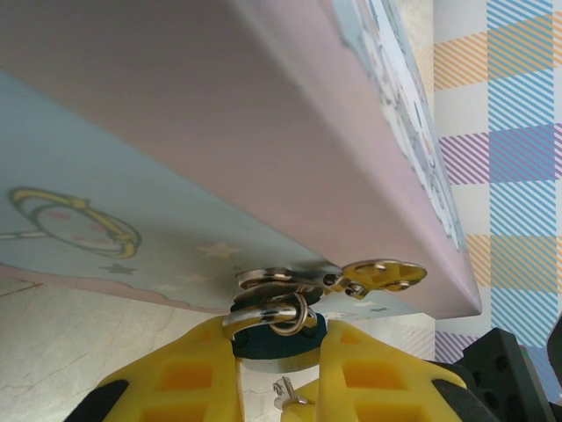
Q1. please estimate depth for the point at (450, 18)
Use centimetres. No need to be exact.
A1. roughly 62 centimetres

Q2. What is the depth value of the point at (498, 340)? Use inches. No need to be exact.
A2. roughly 6 inches

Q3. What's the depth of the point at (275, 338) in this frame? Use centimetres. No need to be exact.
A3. roughly 8 centimetres

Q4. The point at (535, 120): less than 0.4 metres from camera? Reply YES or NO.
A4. NO

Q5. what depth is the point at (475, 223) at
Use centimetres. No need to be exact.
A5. roughly 59 centimetres

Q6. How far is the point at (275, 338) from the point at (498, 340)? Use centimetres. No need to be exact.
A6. roughly 12 centimetres

